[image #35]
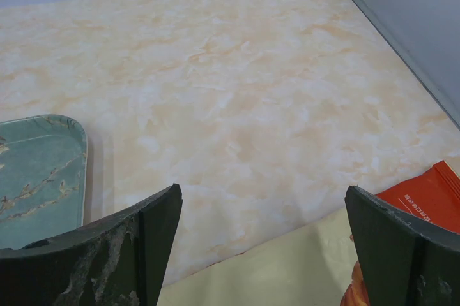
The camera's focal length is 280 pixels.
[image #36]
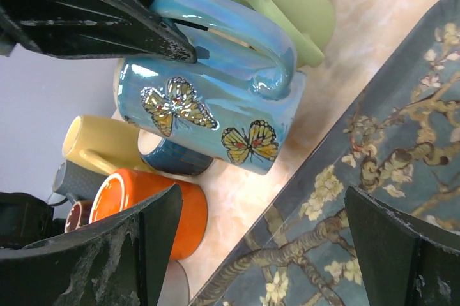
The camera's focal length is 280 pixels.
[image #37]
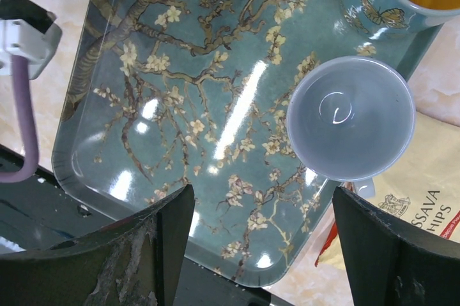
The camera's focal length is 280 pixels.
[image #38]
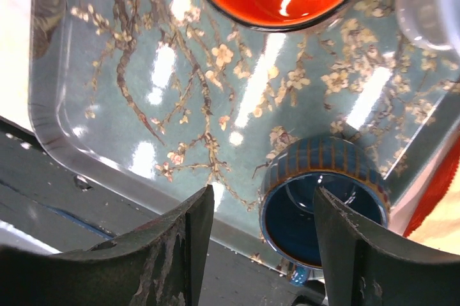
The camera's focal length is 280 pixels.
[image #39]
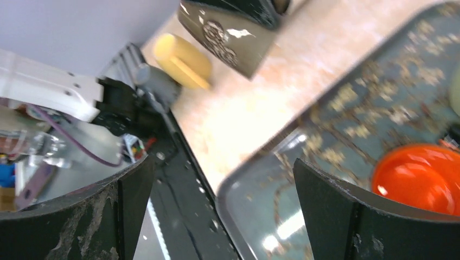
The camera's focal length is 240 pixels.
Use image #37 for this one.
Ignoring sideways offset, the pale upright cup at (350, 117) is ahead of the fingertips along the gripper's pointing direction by 0.109 m.
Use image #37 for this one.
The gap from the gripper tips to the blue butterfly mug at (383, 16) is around 0.139 m.
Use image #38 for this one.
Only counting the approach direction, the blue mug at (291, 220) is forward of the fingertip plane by 0.017 m.
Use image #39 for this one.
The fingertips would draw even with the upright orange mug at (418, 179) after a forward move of 0.052 m.
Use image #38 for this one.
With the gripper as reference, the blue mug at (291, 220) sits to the right.
